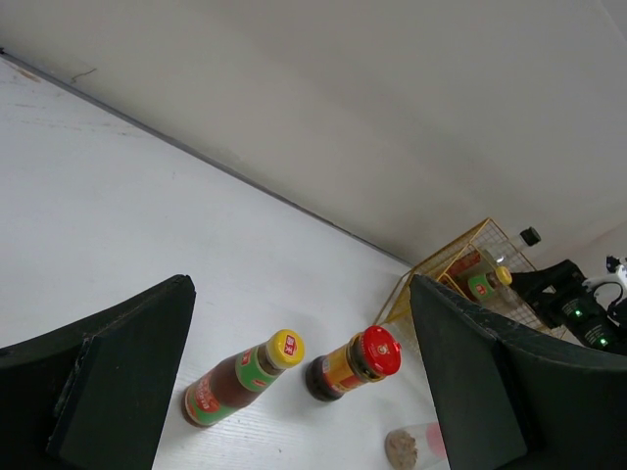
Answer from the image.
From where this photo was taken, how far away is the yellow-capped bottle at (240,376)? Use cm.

35.8

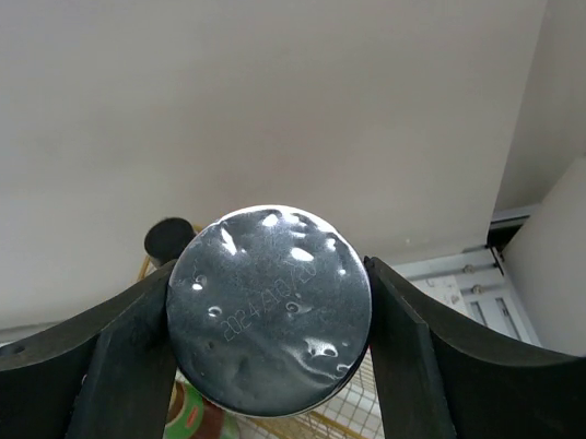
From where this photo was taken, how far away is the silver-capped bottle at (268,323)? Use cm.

11.7

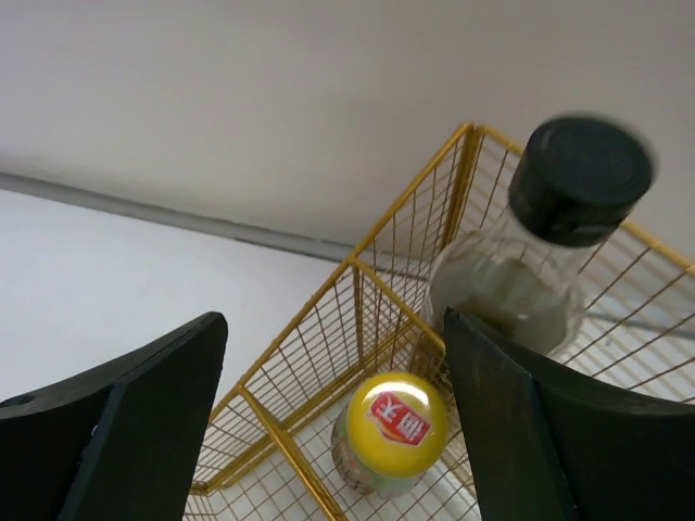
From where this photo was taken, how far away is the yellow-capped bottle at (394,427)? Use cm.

13.6

